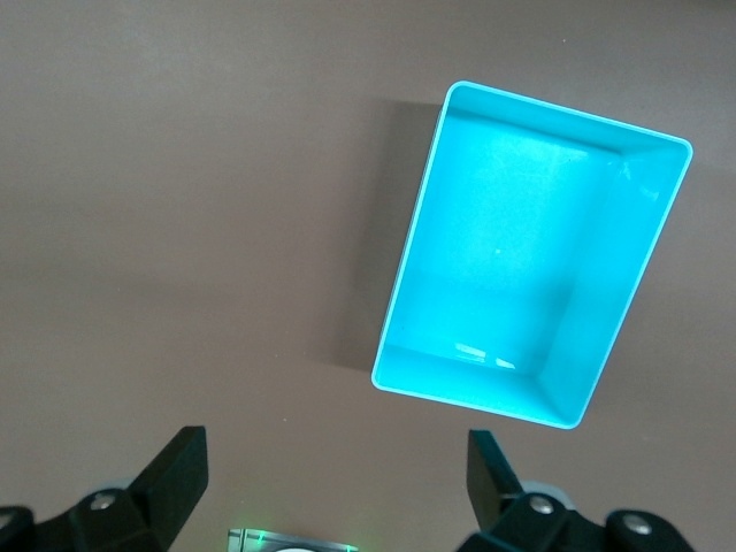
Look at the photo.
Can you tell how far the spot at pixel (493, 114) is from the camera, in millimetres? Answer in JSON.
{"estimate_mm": 488}
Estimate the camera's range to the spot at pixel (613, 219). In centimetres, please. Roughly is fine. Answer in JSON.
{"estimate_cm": 51}
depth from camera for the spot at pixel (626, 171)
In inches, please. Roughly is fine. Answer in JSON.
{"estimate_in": 20}
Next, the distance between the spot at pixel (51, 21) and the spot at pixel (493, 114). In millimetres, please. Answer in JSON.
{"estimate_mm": 498}
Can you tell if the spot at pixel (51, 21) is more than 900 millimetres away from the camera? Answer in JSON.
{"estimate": false}
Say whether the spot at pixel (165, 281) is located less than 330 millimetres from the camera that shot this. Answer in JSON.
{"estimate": false}
